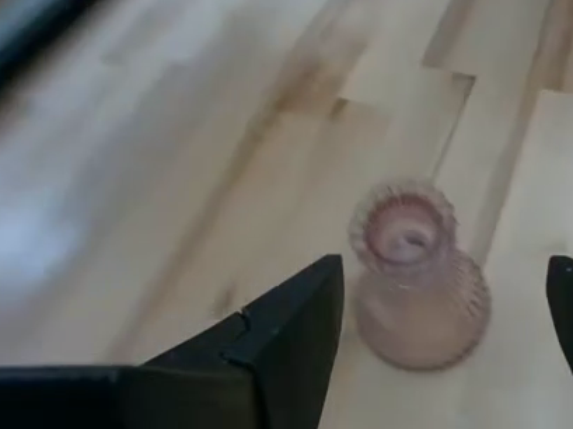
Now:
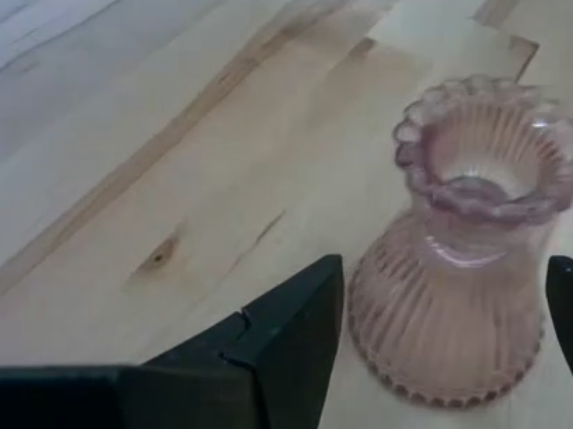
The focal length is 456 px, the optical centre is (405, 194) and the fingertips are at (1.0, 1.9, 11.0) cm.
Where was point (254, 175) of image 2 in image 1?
[277, 230]
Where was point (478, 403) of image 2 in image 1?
[451, 364]
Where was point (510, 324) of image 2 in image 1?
[462, 310]
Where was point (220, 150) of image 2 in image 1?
[249, 215]
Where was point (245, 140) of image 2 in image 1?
[265, 204]
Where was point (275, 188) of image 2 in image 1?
[294, 237]
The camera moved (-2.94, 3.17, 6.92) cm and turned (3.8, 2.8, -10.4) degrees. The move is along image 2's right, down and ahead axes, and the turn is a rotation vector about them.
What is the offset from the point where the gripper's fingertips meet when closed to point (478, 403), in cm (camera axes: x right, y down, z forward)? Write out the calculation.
Match in image 1: (451, 364)
Lens distortion: small
Without the rotation = (451, 364) rotated by (-3.8, -2.8, 10.4) degrees = (395, 403)
Shift in x = 395 - 478 = -83 px
Pixels from centre = 395 - 405 = -10 px
Depth = (focal length * move right - pixels from centre * move ahead) / shift = (456 * (-2.94) - (-10) * 6.92) / (-83) = (-1340.64 - (-69.2)) / (-83) = -1271.44 / (-83) = 15.3 cm
Right of the camera = (x - centre x) * depth / focal length = (478 - 405) * 15.3 / 456 = 2.4 cm
Down from the camera = (y - centre y) * depth / focal length = (403 - 194) * 15.3 / 456 = 7.0 cm
Offset = (right, down, depth) - fingertips = (2.4, 7.0, 15.3) - (1.0, 1.9, 11.0) = (1.4, 5.1, 4.3) cm
Between the fingers? no
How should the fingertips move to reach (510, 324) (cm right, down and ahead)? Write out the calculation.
Match in image 1: (462, 310)
Lens distortion: small
Without the rotation = (462, 310) rotated by (-3.8, -2.8, 10.4) degrees = (416, 349)
Shift in x = 416 - 510 = -94 px
Pixels from centre = 416 - 405 = 11 px
Depth = (focal length * move right - pixels from centre * move ahead) / shift = (456 * (-2.94) - 11 * 6.92) / (-94) = (-1340.64 - 76.12) / (-94) = -1416.76 / (-94) = 15.1 cm
Right of the camera = (x - centre x) * depth / focal length = (510 - 405) * 15.1 / 456 = 3.5 cm
Down from the camera = (y - centre y) * depth / focal length = (324 - 194) * 15.1 / 456 = 4.3 cm
Offset = (right, down, depth) - fingertips = (3.5, 4.3, 15.1) - (1.0, 1.9, 11.0) = (2.5, 2.4, 4.1) cm
Between the fingers? no
